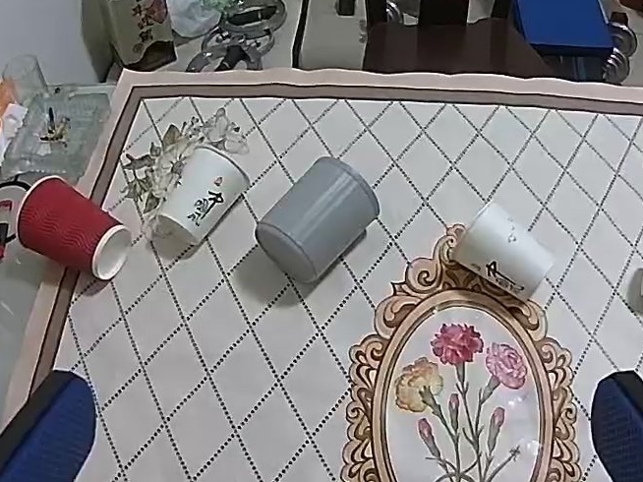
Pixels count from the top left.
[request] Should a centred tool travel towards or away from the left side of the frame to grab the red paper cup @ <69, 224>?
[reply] towards
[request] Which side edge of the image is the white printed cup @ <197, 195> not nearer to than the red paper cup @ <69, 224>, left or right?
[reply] left
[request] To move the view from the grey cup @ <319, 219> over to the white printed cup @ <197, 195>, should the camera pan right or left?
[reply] left
